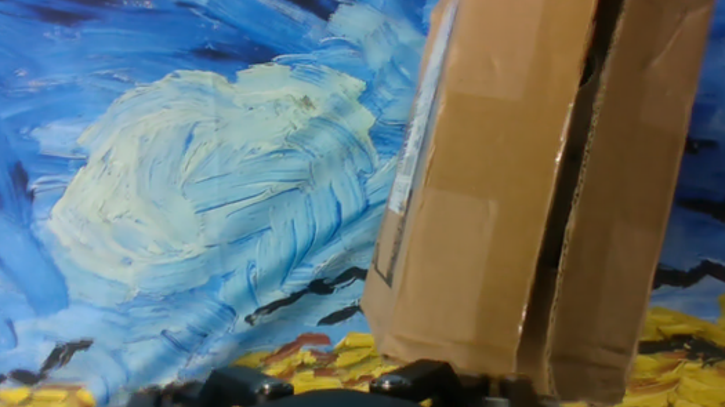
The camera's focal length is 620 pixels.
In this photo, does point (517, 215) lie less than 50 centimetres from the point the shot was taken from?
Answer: yep
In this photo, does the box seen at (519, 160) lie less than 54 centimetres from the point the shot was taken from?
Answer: yep
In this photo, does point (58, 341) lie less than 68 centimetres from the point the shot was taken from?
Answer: yep
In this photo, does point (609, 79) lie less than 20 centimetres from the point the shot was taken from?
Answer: nope
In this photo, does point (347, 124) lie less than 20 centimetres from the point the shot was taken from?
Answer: nope
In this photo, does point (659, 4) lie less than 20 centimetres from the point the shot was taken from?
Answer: nope
